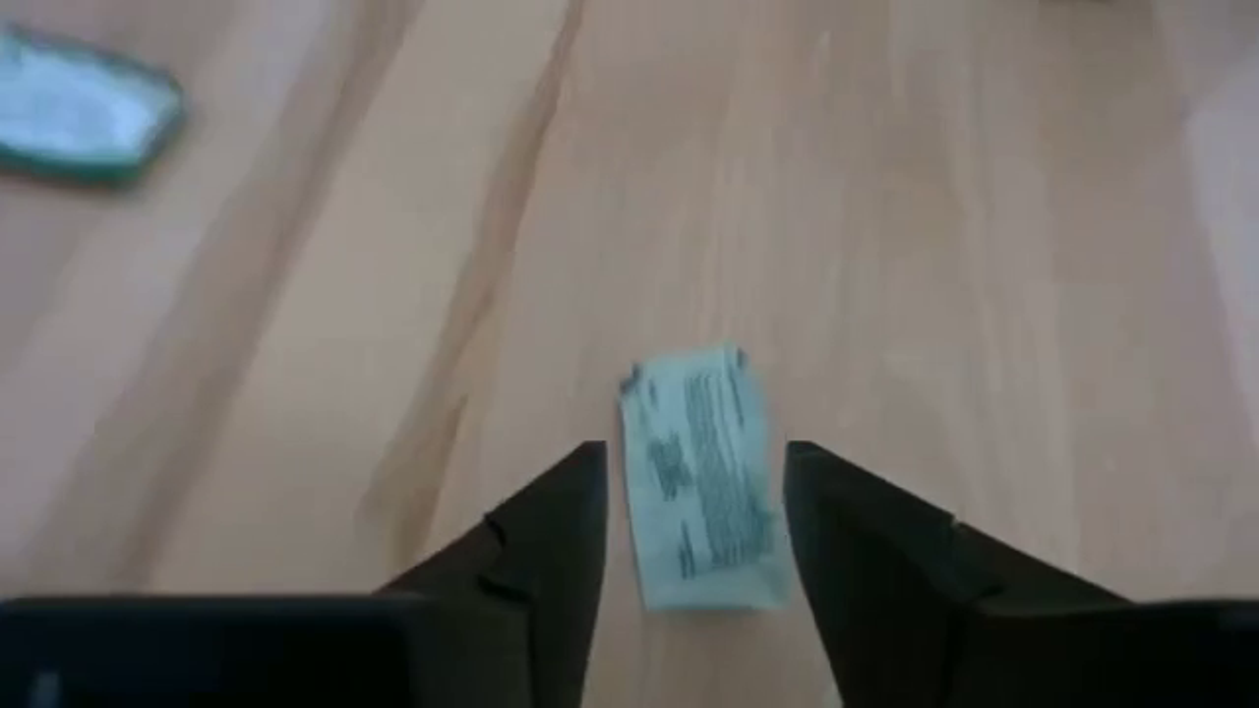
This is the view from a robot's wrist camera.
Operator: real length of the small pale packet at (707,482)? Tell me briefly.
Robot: About 0.056 m.
